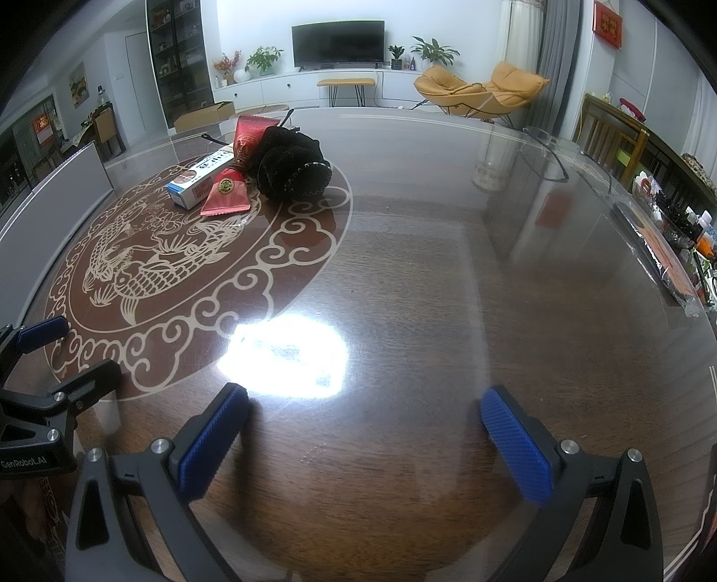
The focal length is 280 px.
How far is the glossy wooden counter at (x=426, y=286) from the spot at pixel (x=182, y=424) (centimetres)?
~14.5 centimetres
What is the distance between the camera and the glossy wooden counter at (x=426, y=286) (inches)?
~5.9 inches
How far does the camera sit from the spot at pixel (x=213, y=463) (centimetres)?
~6.9 centimetres
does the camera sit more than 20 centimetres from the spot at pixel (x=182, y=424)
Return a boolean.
false
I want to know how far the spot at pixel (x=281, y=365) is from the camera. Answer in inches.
~4.8 inches
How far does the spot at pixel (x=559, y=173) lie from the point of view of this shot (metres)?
~0.270 metres
